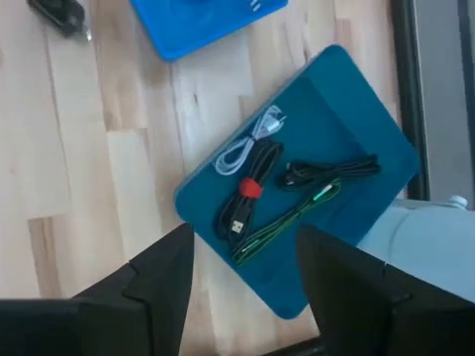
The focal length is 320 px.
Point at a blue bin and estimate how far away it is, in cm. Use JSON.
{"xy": [340, 128], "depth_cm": 42.8}
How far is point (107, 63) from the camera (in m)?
0.341
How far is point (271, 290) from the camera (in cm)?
38.3
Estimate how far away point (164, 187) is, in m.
0.362
